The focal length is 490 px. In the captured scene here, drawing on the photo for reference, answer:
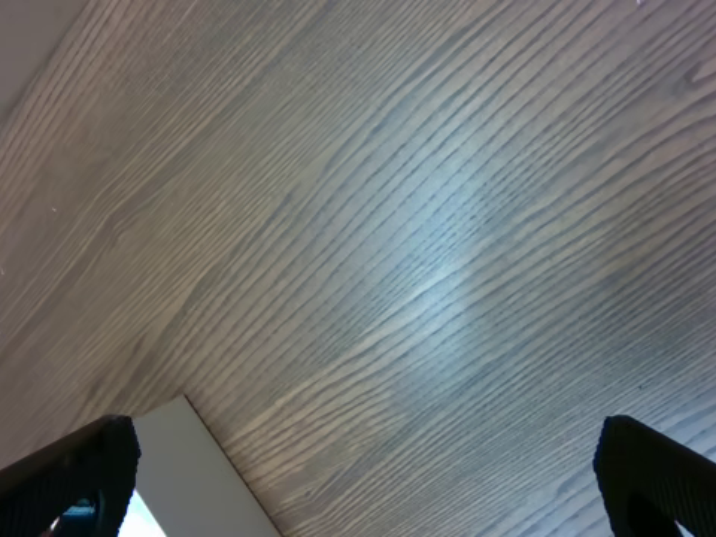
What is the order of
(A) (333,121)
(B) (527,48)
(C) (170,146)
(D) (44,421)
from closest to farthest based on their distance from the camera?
(B) (527,48)
(A) (333,121)
(C) (170,146)
(D) (44,421)

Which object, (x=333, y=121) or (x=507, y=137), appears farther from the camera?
(x=333, y=121)

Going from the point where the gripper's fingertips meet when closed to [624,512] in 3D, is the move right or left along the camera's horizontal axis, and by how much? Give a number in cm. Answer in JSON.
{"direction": "right", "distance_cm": 4.7}

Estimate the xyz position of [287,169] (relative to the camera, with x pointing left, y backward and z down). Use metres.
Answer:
(0.055, -0.376, -0.077)

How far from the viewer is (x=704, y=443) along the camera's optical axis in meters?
0.303

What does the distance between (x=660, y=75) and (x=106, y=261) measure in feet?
1.486

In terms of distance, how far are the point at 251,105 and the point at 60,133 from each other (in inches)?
7.90

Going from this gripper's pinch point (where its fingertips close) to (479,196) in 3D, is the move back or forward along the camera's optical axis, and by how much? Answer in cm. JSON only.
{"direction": "forward", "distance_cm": 23.8}

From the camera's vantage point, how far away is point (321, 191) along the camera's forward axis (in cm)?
36.9

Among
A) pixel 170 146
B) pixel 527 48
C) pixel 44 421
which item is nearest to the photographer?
pixel 527 48

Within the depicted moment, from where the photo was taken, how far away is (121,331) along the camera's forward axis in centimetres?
44.1

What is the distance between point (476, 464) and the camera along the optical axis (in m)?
0.350

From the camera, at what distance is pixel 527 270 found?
32.7 centimetres

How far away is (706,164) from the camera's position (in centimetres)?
28.9

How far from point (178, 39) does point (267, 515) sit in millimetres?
405

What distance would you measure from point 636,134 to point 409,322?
0.631ft

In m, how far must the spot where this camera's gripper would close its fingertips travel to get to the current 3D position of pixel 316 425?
0.308

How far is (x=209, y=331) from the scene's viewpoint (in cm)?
41.1

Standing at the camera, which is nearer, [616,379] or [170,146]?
[616,379]

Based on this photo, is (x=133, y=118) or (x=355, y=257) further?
(x=133, y=118)

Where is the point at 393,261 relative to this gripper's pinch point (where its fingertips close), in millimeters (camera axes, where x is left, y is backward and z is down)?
(-26, -261, -39)

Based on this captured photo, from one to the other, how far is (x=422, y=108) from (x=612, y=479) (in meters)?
0.293

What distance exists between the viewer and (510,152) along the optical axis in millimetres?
324

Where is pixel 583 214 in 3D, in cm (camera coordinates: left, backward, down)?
(-14.7, -31.3, -3.5)

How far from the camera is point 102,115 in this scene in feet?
1.400

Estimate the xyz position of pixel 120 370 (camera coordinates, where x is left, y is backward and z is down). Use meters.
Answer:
(0.219, -0.445, 0.094)

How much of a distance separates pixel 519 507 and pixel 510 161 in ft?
0.797
